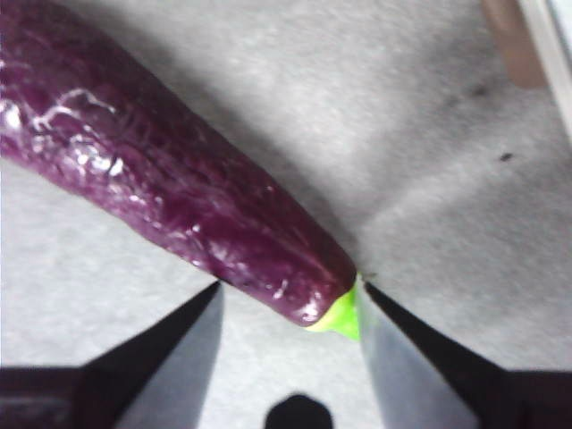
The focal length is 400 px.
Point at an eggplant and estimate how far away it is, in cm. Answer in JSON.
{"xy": [90, 121], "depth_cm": 10.5}
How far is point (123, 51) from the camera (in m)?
0.12
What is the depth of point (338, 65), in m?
0.13
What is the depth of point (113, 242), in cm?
15.6
